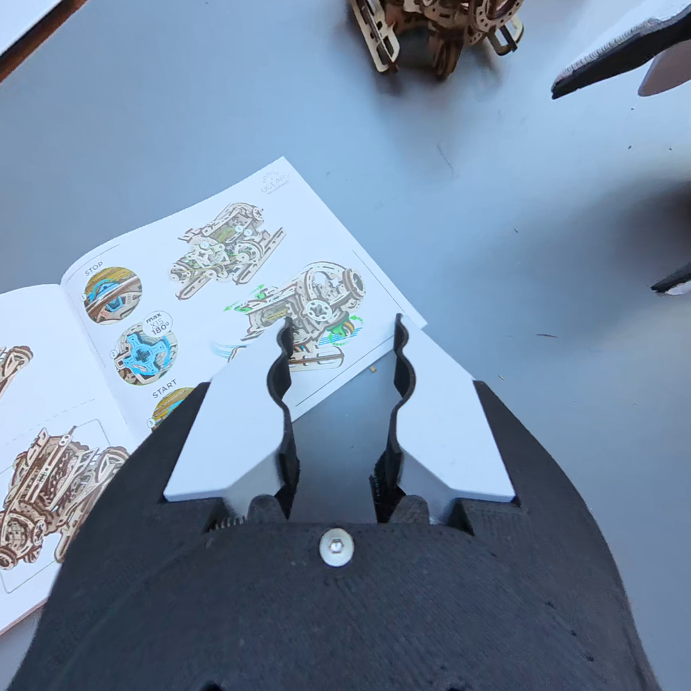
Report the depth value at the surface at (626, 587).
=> 121 millimetres
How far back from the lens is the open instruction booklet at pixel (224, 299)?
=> 158 millimetres
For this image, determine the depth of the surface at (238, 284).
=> 161 millimetres
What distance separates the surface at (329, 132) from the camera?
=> 191 millimetres
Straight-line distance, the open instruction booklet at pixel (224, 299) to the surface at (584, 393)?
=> 191 millimetres
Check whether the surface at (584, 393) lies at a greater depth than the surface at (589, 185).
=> Nope
